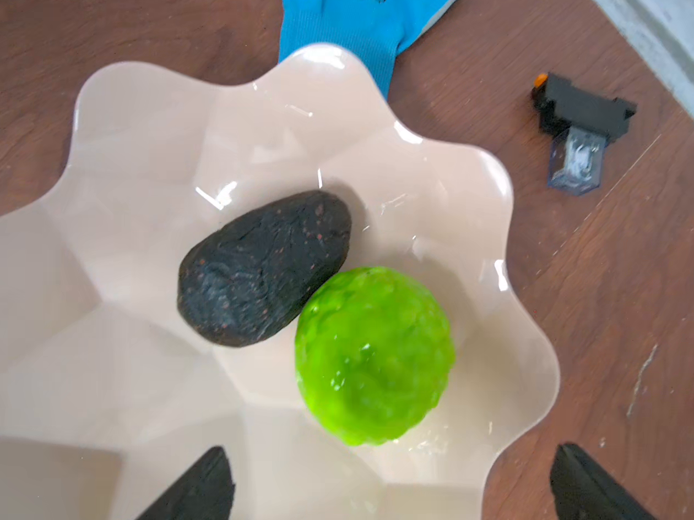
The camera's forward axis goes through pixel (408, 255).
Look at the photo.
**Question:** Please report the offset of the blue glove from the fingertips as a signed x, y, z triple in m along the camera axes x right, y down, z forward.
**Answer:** (-0.026, -0.210, 0.154)

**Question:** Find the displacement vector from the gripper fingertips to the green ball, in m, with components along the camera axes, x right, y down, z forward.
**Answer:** (-0.006, -0.016, 0.053)

